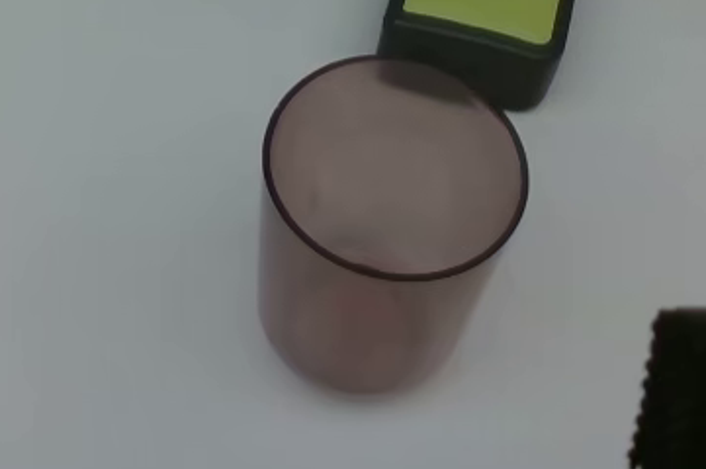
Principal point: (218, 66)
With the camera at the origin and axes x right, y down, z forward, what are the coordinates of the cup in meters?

[0.054, 0.033, 0.362]

